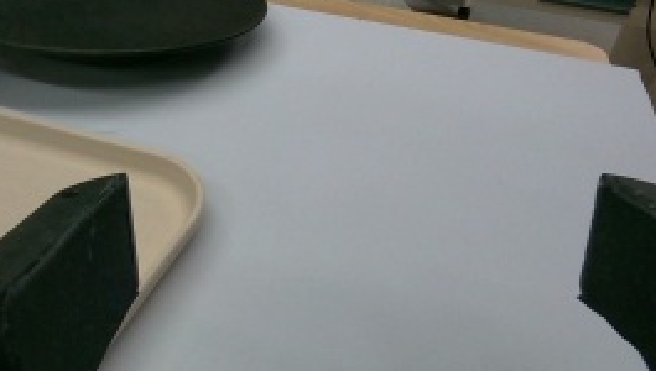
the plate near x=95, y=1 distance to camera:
38.5 cm.
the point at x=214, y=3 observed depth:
38.1 cm.
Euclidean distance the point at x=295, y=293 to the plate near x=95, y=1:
29.9 cm.
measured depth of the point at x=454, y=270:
21.7 cm.
